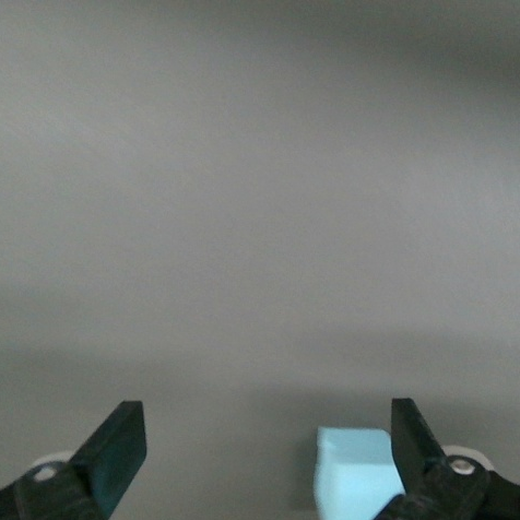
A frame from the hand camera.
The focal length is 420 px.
Q1. Along the gripper's pointing direction, would the blue block at pixel [357, 473] lie beyond a 0.3 metres advance? Reply YES or NO.
A1. NO

Q2. What's the vertical misalignment between the gripper heading and the blue block at pixel [357, 473], seen in the wrist cam?
A2. down 0.105 metres

Q3. How far sideways must you move the gripper to be aligned with the blue block at pixel [357, 473]?
A3. right 0.056 metres

